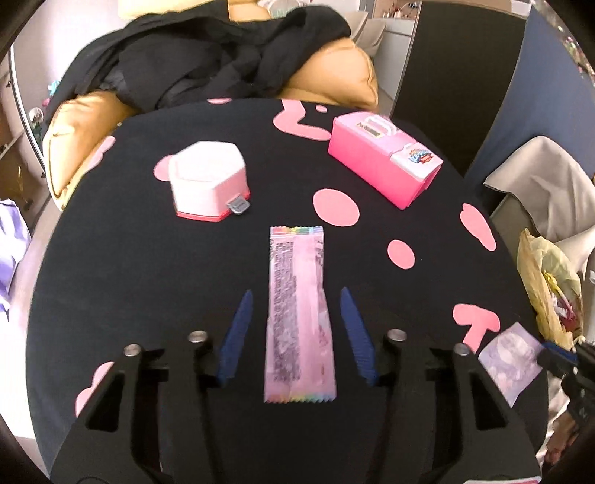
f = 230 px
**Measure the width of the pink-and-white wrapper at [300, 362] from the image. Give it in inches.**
Probably around 1.4 in.

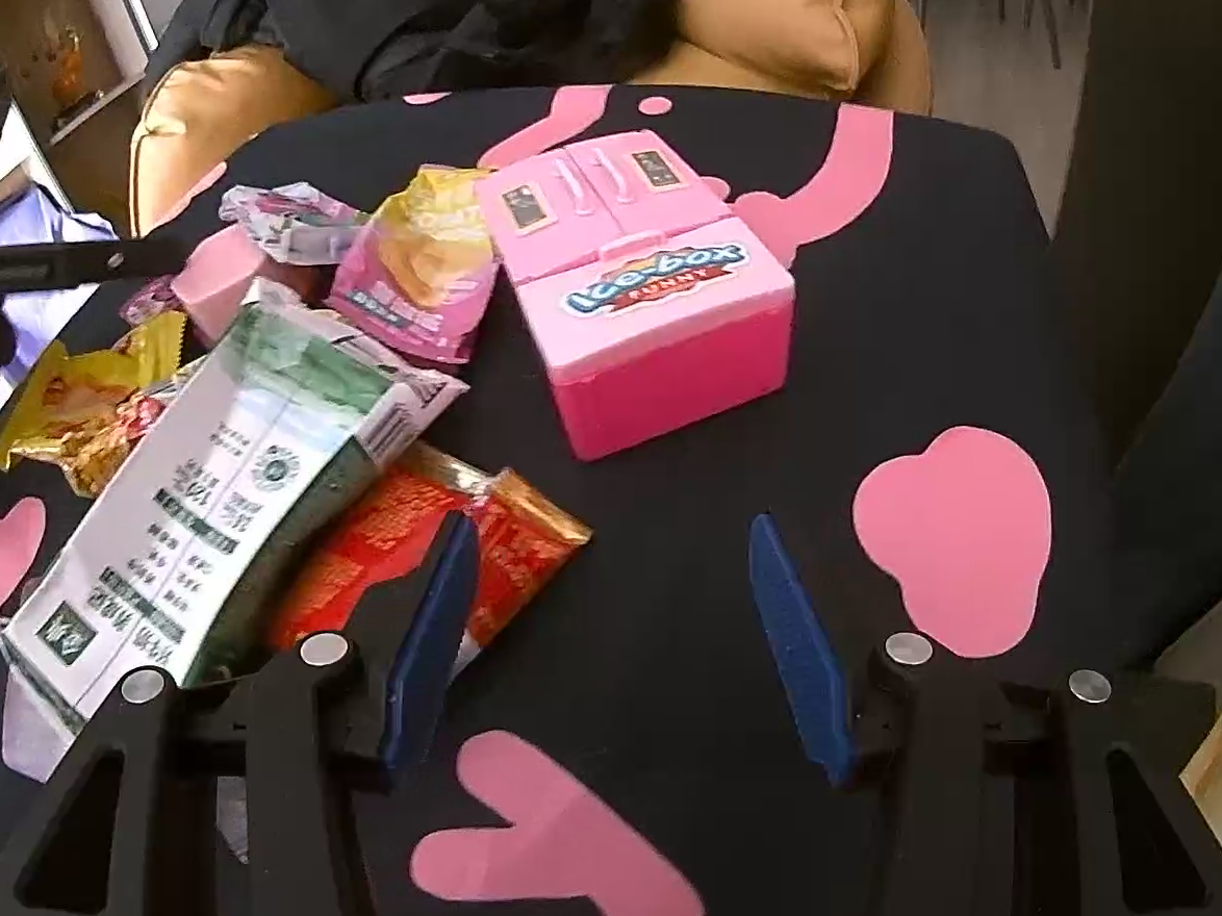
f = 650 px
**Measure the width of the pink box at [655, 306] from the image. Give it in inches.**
Probably around 2.8 in.

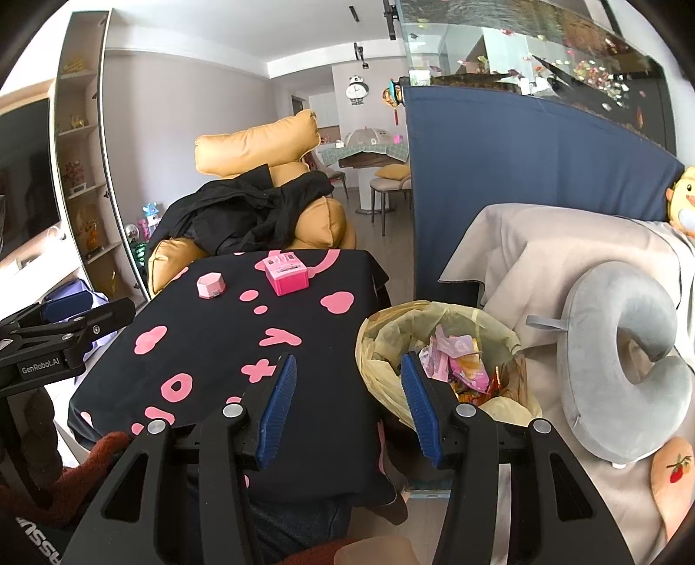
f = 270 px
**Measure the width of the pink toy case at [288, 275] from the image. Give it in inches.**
Probably around 3.2 in.

